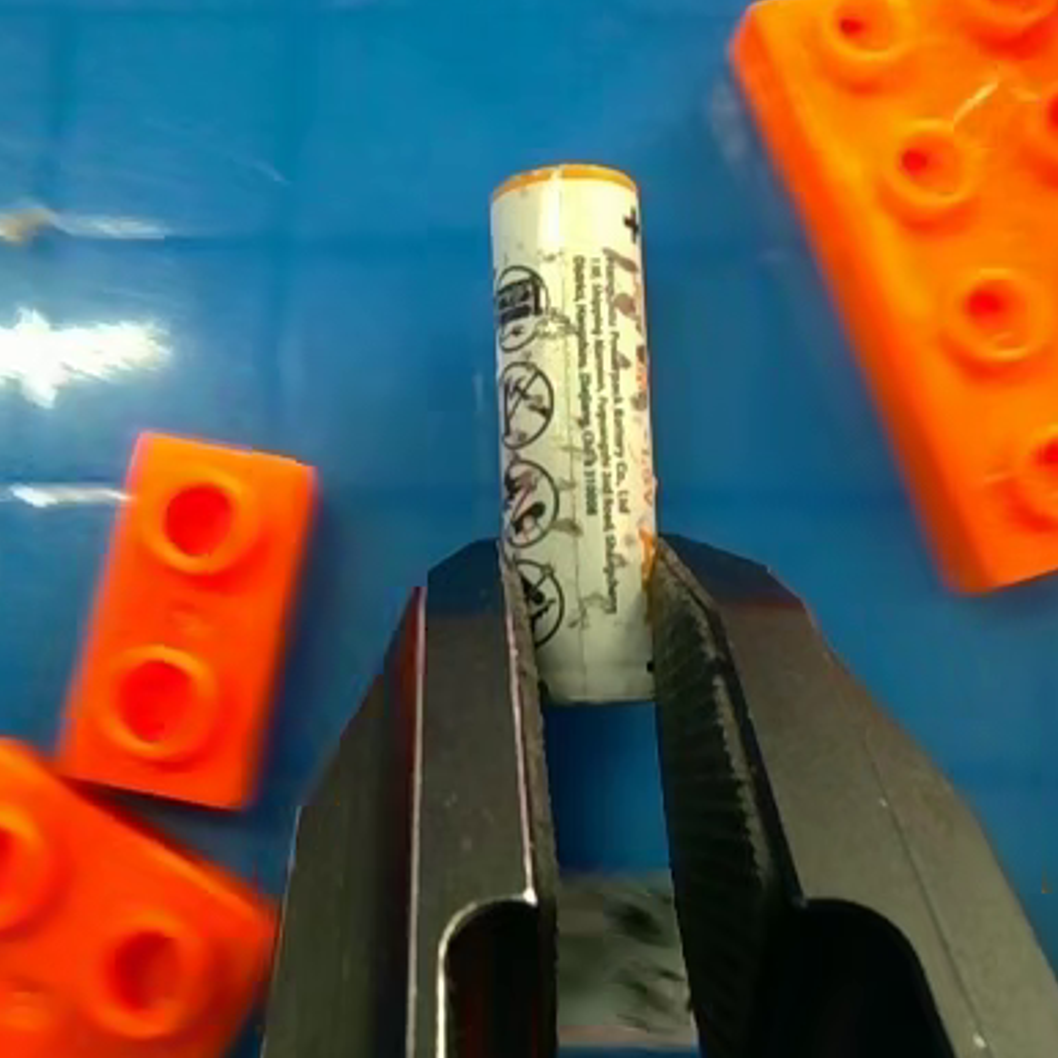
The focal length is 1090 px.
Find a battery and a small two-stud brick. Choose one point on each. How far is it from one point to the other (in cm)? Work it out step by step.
Battery: pixel (574, 431), depth ≈ 9.4 cm
Small two-stud brick: pixel (174, 620), depth ≈ 9.4 cm
Difference in the image plane ≈ 3.9 cm
Depth difference = 9.4 - 9.4 = 0.0 cm
Total distance = √(difference in the image plane² + depth difference²) = √(3.9² + 0.0²) = 3.9 cm
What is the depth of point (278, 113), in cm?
11.3
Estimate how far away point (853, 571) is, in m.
0.10
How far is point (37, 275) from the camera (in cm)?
10.8
